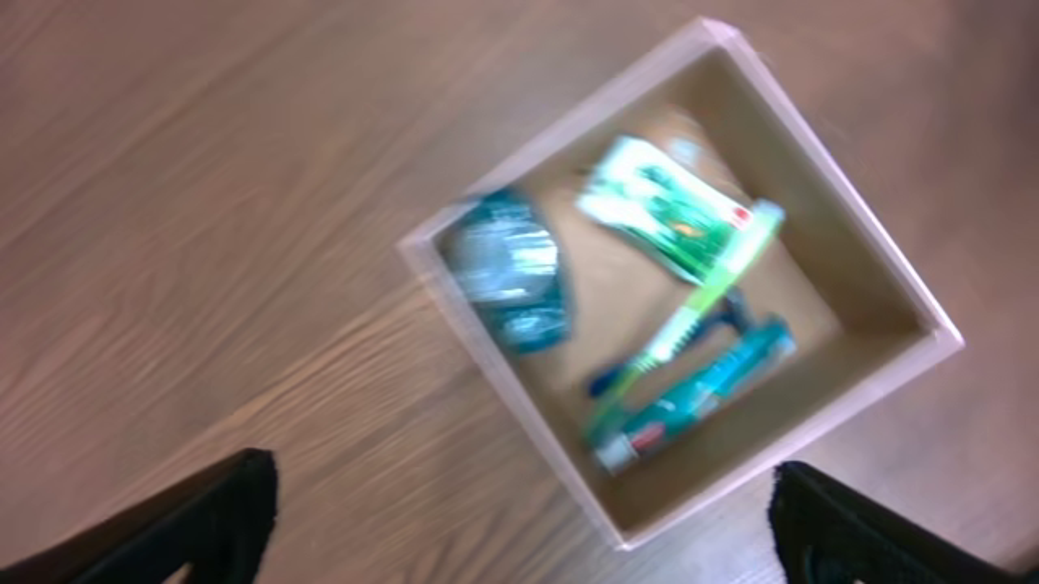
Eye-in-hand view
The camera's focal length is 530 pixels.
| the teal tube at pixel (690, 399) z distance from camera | 32.8cm |
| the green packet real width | 5.4cm |
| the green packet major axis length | 9.3cm |
